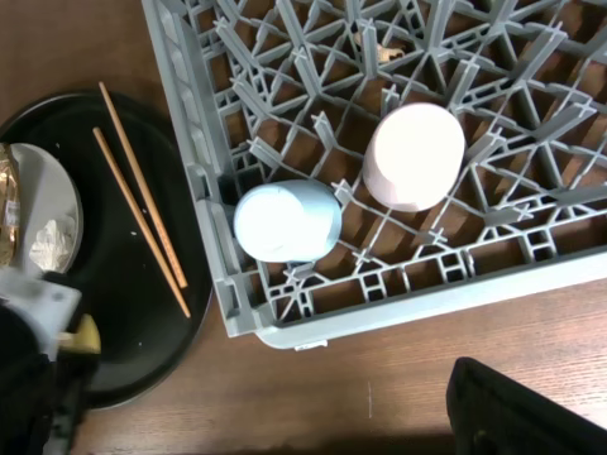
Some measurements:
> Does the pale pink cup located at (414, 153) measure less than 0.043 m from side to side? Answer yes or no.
No.
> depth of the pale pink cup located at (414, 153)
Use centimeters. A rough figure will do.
27 cm.
